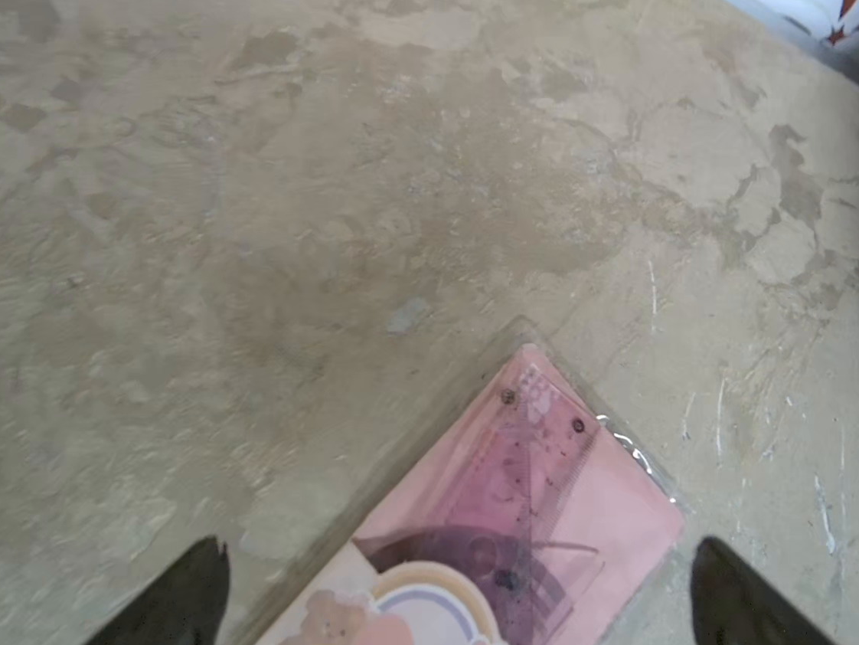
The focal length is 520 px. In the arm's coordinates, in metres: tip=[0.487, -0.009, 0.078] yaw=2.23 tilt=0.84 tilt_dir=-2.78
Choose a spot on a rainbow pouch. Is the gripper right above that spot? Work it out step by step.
Rainbow pouch: pixel (596, 545)
Going straight down, the gripper lands at: (399, 533)
Gap right in the picture ~ 0.066 m
Gap up in the picture ~ -0.007 m
Picture right, in the arm's axes = (cos(yaw), sin(yaw)) = (cos(2.23), sin(2.23)) = (-0.612, 0.790)
Picture up, in the arm's axes = (-sin(yaw), cos(yaw)) = (-0.790, -0.612)
Move = gap right * picture right + gap up * picture up = 0.066 * (-0.612, 0.790) + (-0.007) * (-0.790, -0.612) = (-0.035, 0.056) m
Goal = tip + move = (0.487, -0.009) + (-0.035, 0.056) = (0.452, 0.047) m
Distance to move = sqrt((-0.035)**2 + 0.056**2) = 0.066 m
Lined up (within 0.02 m)? 0.066 >= 0.02, so no
